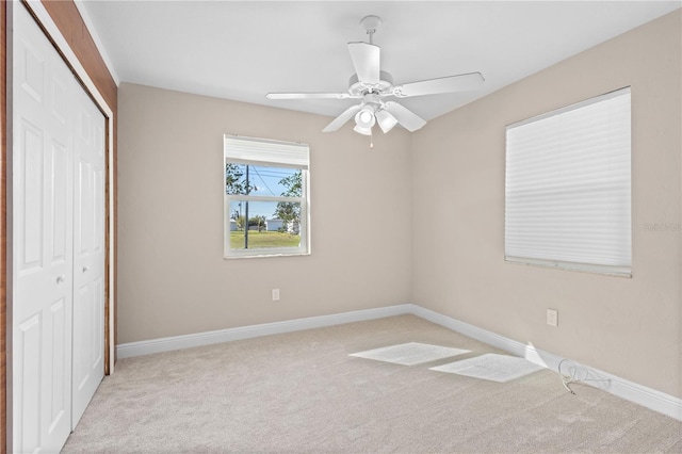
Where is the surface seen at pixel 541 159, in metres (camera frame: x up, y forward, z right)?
(0.57, 2.97, 1.69)

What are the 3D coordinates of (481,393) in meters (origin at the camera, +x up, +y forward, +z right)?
(-1.14, 2.43, 0.96)

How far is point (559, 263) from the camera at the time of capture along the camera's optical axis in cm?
283

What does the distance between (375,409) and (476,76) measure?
2076mm

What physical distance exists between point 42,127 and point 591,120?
3327 mm

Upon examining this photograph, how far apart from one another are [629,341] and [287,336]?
2824 millimetres

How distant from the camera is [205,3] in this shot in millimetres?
2086

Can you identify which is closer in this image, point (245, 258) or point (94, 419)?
point (94, 419)

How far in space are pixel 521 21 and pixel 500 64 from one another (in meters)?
0.57

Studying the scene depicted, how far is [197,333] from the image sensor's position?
340 centimetres

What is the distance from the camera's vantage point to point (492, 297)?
3408 millimetres

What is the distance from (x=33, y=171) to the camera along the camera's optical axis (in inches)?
57.0

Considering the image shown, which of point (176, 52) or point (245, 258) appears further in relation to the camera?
point (245, 258)

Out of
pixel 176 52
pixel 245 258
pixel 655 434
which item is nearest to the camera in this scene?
pixel 655 434

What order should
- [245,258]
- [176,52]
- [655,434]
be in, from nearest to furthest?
[655,434]
[176,52]
[245,258]

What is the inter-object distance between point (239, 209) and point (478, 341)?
2.76m

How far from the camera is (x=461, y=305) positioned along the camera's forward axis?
3.78 metres

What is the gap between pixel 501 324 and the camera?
3.31 metres

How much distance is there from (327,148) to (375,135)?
2.25 ft

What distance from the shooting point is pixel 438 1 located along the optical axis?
206cm

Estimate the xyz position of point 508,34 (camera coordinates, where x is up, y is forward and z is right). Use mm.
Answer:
(1305, 2406, 1139)

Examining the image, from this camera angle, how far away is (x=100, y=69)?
8.25ft

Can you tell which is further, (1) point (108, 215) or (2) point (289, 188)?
(2) point (289, 188)
